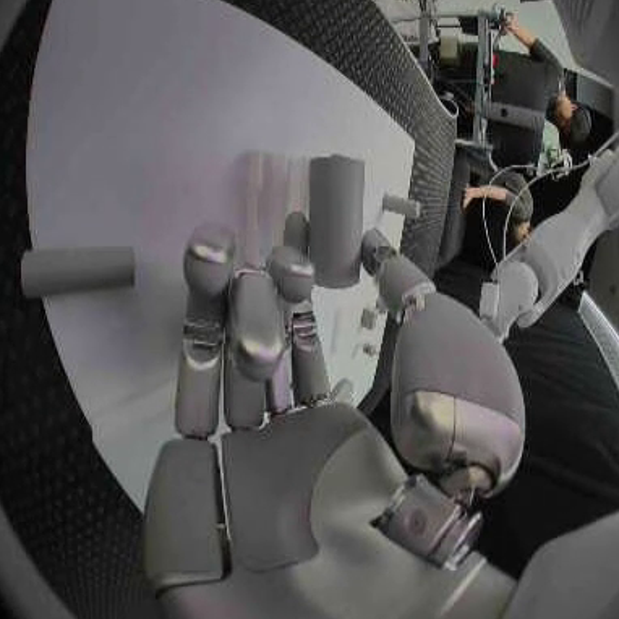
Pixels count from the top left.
What's the distance to point (426, 146) from the camera position (centimeters)? Format: JSON Answer: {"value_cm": 31.0}
At what distance from the camera does point (360, 46) appear (centimeters)? Format: JSON Answer: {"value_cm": 13.4}
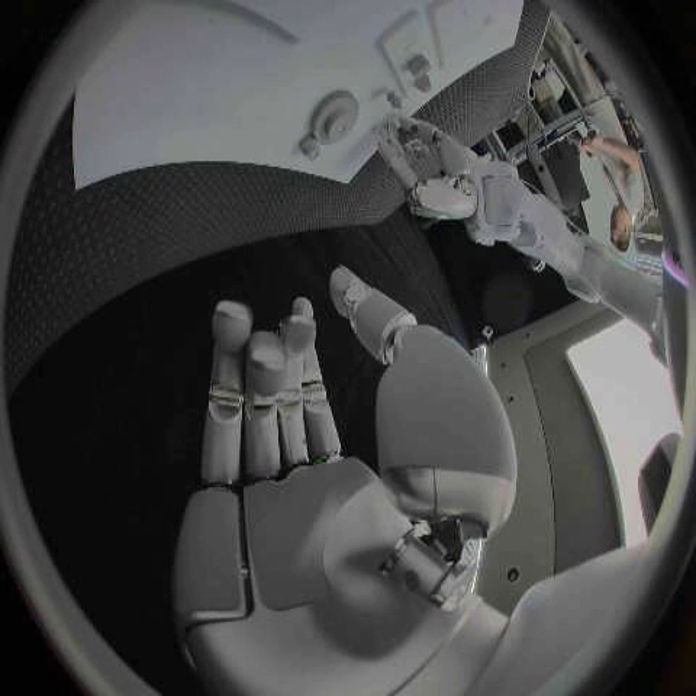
What's the distance to point (181, 258) from the camera position (centimeters)? Format: JSON Answer: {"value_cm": 19.9}
At what distance from the camera does point (335, 128) appear (centimeters)? Format: JSON Answer: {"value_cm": 16.6}
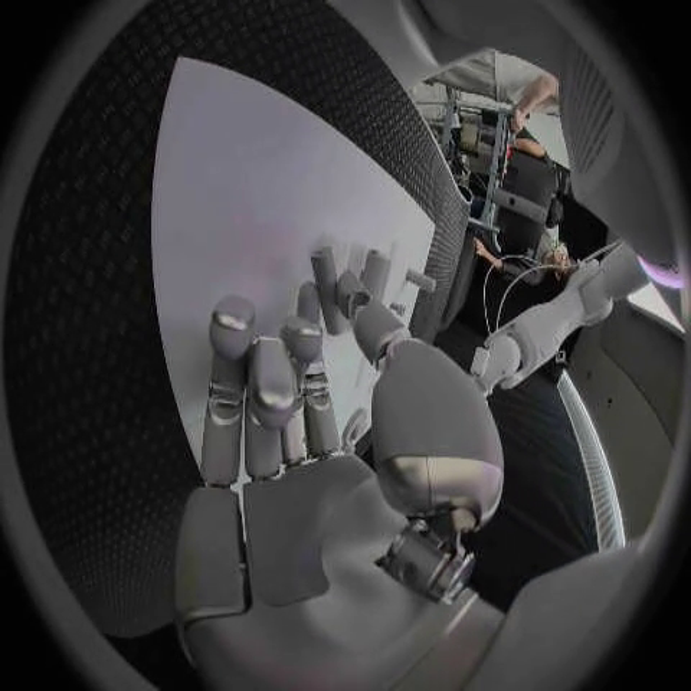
What's the distance to the board at (245, 202) from the camera position (centimeters)? Format: JSON Answer: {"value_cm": 8.9}
At what distance from the camera does point (343, 176) appear (centimeters)? Format: JSON Answer: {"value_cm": 13.0}
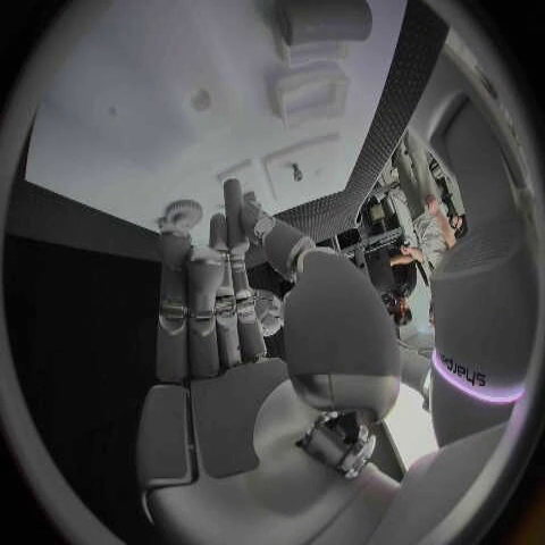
What's the distance to point (151, 217) from the camera position (centimeters)? Format: JSON Answer: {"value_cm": 19.9}
At what distance from the camera does point (172, 183) appear (centimeters)? Format: JSON Answer: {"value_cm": 16.3}
